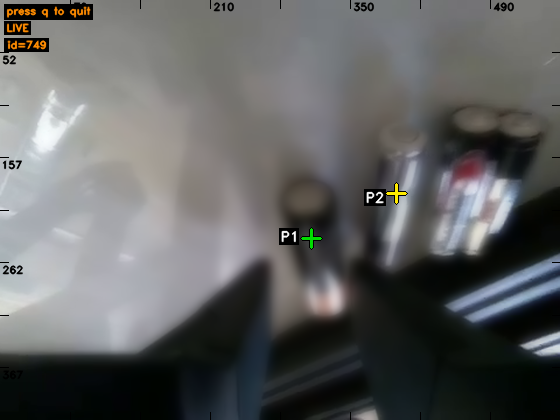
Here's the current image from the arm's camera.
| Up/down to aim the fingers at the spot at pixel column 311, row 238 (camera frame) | up |
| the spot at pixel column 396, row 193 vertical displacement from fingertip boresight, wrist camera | 26mm up |
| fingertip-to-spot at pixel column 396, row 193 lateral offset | 19mm to the right |
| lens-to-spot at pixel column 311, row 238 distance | 104mm |
